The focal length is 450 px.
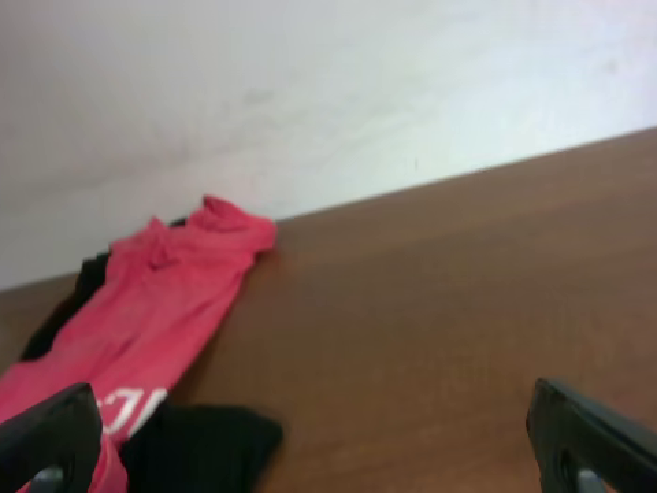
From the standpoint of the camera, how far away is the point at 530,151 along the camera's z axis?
2.034 feet

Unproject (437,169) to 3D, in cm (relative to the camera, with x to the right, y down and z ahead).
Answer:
(15.1, -10.8, 62.2)

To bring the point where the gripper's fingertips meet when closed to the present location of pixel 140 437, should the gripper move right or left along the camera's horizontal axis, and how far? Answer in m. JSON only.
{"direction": "left", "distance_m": 0.131}

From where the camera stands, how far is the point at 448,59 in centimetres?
55.5

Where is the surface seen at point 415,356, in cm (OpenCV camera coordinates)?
(6.7, 8.5, 34.6)

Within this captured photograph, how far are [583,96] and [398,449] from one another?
0.536 meters

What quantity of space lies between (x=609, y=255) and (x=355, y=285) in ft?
0.761

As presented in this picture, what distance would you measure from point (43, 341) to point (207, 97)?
0.337 meters

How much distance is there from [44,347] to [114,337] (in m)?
0.088

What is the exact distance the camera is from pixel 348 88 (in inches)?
22.13

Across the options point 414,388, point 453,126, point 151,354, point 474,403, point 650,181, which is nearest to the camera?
point 474,403

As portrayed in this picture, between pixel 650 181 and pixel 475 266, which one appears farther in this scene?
pixel 650 181

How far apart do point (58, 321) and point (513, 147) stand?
60.9 cm

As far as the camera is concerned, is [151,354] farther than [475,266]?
No

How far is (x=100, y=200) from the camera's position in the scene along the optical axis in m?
0.610

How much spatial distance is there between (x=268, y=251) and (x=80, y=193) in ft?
0.929

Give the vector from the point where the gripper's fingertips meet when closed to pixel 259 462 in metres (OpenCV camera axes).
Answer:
(-0.041, 0.105, 0.188)

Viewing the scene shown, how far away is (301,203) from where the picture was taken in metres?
0.632

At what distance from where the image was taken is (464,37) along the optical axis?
0.544 meters

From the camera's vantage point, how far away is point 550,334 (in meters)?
0.335

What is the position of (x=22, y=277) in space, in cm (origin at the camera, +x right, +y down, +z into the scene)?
(-46.5, 4.7, 65.9)

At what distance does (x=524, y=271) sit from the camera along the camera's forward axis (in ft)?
1.336

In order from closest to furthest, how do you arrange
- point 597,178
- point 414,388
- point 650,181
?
point 414,388
point 650,181
point 597,178

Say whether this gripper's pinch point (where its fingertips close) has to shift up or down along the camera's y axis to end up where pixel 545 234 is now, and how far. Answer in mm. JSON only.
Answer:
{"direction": "up", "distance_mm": 46}

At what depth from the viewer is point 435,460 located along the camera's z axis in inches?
10.53

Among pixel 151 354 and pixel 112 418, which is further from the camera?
pixel 151 354

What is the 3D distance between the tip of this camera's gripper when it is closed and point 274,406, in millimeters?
257
